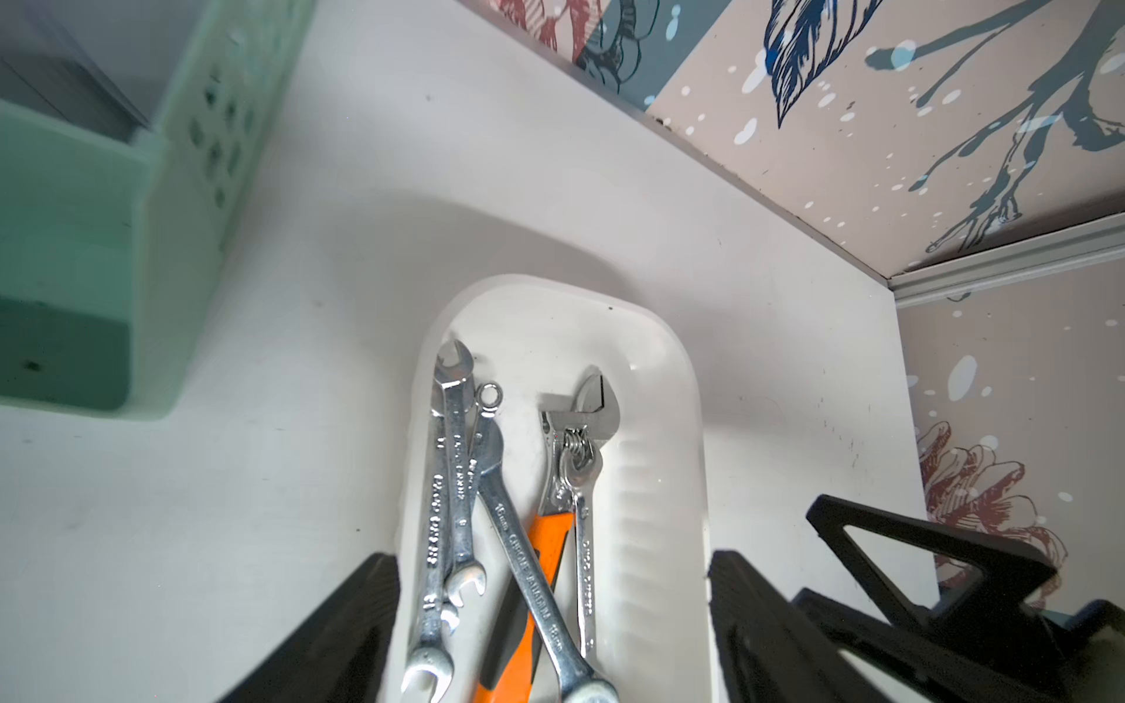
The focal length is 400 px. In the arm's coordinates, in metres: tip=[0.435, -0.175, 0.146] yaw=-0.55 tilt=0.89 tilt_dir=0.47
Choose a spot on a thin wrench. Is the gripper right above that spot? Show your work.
Thin wrench: at (454, 376)
Spot straight below the gripper: (416, 507)
Offset right in the picture ≈ 0.014 m
Offset up in the picture ≈ 0.064 m
Picture right, in the arm's axes = (cos(yaw), sin(yaw)) = (cos(-0.55), sin(-0.55)) = (0.853, -0.523)
Picture up, in the arm's axes = (-sin(yaw), cos(yaw)) = (0.523, 0.853)
Move = offset right × picture right + offset up × picture up = 0.014 × (0.853, -0.523) + 0.064 × (0.523, 0.853) = (0.045, 0.047) m
New position = tip + move = (0.435, -0.175) + (0.045, 0.047) = (0.480, -0.128) m
Distance to move = √(0.045² + 0.047²) = 0.065 m
Lined up (within 0.02 m)? 0.065 ≥ 0.02, so no
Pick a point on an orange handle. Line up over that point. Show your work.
Orange handle: at (510, 662)
Spot straight below the gripper: (416, 507)
Offset right in the picture ≈ 0.050 m
Offset up in the picture ≈ -0.072 m
Picture right, in the arm's axes = (cos(yaw), sin(yaw)) = (cos(-0.55), sin(-0.55)) = (0.853, -0.523)
Picture up, in the arm's axes = (-sin(yaw), cos(yaw)) = (0.523, 0.853)
Move = offset right × picture right + offset up × picture up = 0.050 × (0.853, -0.523) + (-0.072) × (0.523, 0.853) = (0.005, -0.088) m
New position = tip + move = (0.435, -0.175) + (0.005, -0.088) = (0.440, -0.263) m
Distance to move = √(0.005² + (-0.088)²) = 0.088 m
Already lined up (within 0.02 m)? 0.088 ≥ 0.02, so no
